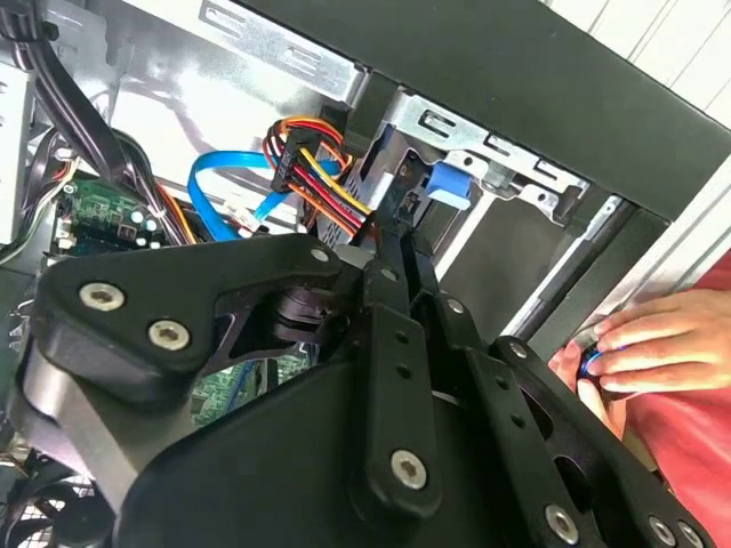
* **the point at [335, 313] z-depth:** 11.2 cm.
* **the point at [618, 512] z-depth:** 8.2 cm.
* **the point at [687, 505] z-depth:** 58.7 cm.
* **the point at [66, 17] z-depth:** 20.5 cm.
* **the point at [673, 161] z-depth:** 15.9 cm.
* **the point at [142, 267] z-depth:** 7.8 cm.
